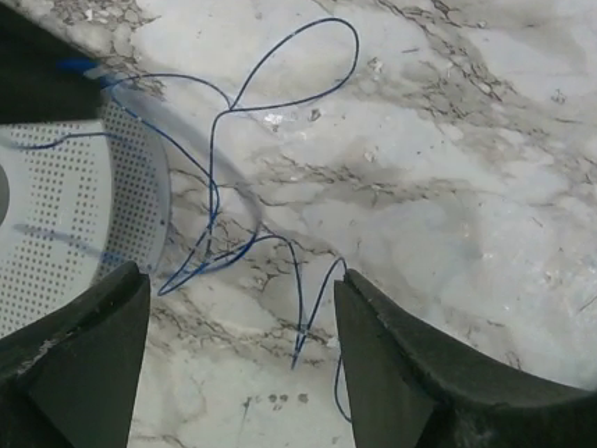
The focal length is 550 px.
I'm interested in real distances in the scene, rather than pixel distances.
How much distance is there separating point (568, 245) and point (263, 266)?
0.166 meters

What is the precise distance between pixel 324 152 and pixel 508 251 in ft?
0.375

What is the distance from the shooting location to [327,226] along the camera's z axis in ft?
1.057

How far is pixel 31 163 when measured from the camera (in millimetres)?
302

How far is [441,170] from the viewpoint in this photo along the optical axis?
0.306 m

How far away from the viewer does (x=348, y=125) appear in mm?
321

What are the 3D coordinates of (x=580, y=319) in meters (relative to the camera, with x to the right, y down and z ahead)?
(0.142, 0.048, 0.285)

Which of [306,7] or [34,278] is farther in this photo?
[306,7]

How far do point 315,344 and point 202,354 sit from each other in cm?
7.3

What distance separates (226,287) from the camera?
0.338 m

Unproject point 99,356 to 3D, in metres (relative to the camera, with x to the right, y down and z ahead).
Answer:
(-0.039, 0.026, 0.104)

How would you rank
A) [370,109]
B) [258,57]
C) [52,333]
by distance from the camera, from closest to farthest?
[52,333]
[370,109]
[258,57]

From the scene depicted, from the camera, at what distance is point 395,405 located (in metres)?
0.084

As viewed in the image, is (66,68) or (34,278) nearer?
(66,68)

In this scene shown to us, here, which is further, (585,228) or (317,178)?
(317,178)

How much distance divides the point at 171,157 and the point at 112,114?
4.6cm

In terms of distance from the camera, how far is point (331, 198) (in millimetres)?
322

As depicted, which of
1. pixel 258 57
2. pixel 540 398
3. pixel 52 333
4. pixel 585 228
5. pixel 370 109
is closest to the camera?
pixel 540 398

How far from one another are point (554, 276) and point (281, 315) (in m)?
0.149

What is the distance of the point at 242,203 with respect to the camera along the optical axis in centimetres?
33.7

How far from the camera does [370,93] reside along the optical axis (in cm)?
31.8

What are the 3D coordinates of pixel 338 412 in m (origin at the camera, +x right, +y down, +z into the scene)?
(0.023, 0.108, 0.316)

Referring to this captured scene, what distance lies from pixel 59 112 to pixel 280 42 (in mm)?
234
